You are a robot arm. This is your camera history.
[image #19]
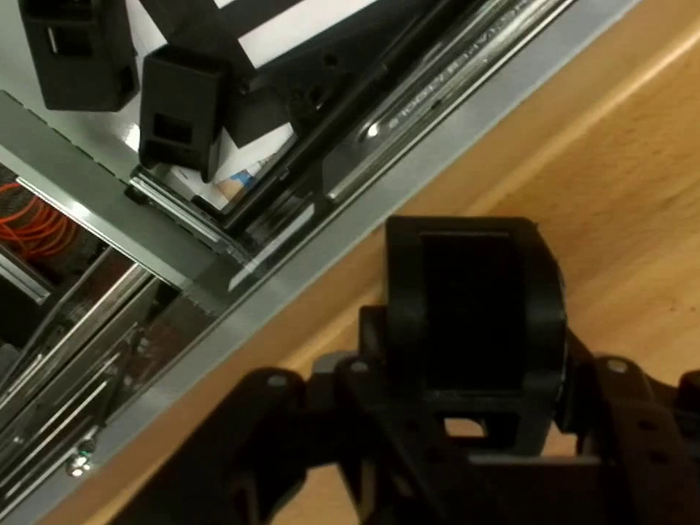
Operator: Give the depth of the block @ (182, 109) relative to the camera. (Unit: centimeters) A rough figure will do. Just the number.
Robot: 33
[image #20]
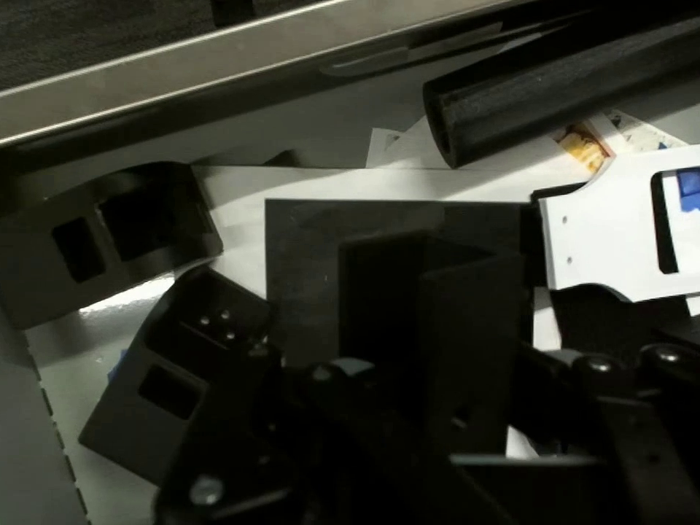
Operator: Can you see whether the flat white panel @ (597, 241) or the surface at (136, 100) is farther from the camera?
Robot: flat white panel @ (597, 241)
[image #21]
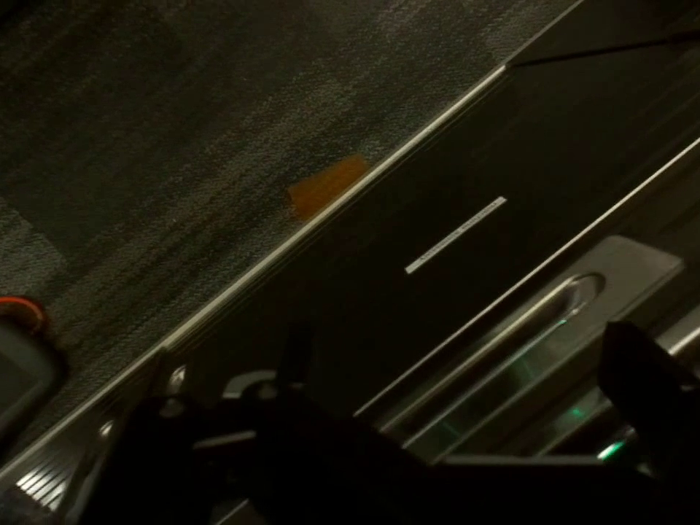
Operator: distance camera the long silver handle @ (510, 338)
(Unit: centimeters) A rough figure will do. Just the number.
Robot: 26
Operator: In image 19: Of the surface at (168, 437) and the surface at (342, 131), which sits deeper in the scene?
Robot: surface at (342, 131)
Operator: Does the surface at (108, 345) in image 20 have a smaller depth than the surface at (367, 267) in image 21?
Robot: yep
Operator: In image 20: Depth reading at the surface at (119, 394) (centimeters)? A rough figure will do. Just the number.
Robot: 23
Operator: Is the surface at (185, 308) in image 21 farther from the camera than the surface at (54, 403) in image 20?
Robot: yep
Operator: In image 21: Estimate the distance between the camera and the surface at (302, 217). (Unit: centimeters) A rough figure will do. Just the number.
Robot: 88
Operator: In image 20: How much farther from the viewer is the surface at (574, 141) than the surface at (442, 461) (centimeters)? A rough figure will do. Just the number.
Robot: 17
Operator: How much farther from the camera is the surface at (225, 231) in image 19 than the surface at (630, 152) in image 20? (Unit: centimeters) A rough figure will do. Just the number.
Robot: 13
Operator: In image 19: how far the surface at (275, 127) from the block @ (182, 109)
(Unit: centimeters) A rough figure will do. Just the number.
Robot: 7
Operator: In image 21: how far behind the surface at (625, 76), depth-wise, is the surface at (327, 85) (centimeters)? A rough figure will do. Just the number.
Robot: 41
